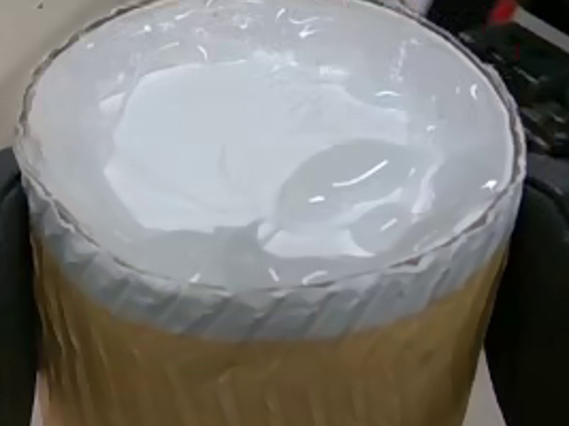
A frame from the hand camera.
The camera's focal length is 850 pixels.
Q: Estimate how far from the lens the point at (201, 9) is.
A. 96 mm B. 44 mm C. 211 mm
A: A
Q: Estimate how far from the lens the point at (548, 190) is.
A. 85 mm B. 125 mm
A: A
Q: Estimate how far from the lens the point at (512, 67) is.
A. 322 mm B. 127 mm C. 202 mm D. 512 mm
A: A
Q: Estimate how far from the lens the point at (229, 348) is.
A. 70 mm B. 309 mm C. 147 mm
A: A
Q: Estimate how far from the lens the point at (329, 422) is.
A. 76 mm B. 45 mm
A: A
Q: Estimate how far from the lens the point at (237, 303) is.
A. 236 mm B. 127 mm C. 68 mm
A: C
